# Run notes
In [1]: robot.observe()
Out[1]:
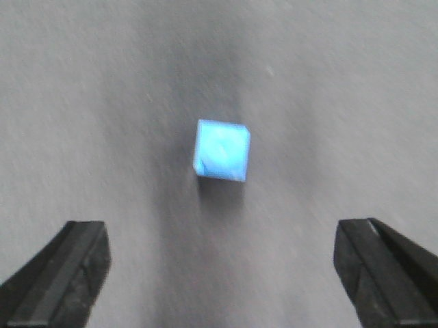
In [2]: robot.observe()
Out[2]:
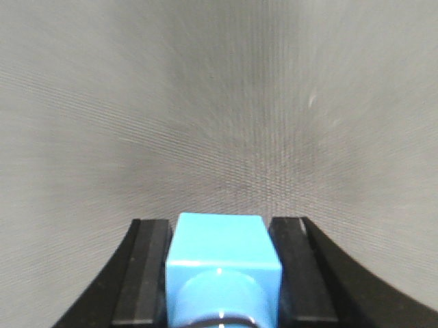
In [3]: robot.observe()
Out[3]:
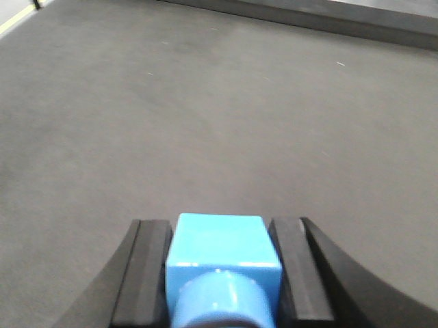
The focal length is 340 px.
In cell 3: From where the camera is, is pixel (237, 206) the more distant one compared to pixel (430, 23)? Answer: No
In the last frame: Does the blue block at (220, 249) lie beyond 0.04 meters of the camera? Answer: Yes
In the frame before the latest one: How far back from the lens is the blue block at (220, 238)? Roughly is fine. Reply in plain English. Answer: Along the camera's viewing axis, the blue block at (220, 238) is 0.09 meters out.
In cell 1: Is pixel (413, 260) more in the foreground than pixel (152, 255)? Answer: Yes
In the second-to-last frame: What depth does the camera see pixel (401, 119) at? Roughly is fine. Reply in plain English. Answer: From the lens, pixel (401, 119) is about 0.17 meters away.
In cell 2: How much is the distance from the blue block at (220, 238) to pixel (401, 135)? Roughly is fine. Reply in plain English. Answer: Measured point to point, the blue block at (220, 238) and pixel (401, 135) are 0.13 meters apart.
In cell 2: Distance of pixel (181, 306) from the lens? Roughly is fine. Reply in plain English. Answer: The estimated depth of pixel (181, 306) from the camera is 0.08 meters.
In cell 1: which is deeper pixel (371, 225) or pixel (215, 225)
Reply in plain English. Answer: Of the two, pixel (371, 225) and pixel (215, 225), the farther is pixel (215, 225).
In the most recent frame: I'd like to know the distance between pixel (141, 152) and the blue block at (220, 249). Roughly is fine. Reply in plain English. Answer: The 3D distance between pixel (141, 152) and the blue block at (220, 249) comes to 0.53 meters.
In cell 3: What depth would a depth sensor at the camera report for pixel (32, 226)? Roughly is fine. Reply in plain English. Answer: From where the picture was taken, pixel (32, 226) is about 0.51 meters away.
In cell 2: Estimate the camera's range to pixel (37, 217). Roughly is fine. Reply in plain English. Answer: The range from the camera to pixel (37, 217) is 0.19 meters.
